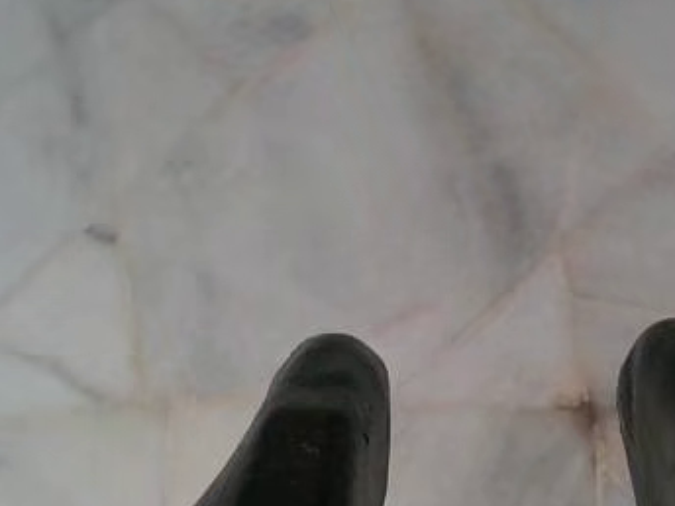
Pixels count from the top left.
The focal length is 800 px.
(1) How far does the spot at pixel <360, 216> lie from the point of view of this shot? I need it in centimetres. Answer in a sentence.
Solution: The depth of the spot at pixel <360, 216> is 71.7 centimeters.
(2) what's the real distance the spot at pixel <450, 63> to the spot at pixel <360, 216>
I need it in centimetres. Answer in a sentence.
Solution: The actual distance between the spot at pixel <450, 63> and the spot at pixel <360, 216> is close to 16.7 centimeters.
(3) What's the depth of the spot at pixel <640, 210> in this frame? I need it in centimetres. Answer in a sentence.
Solution: The image puts the spot at pixel <640, 210> at a depth of 67.1 centimeters.
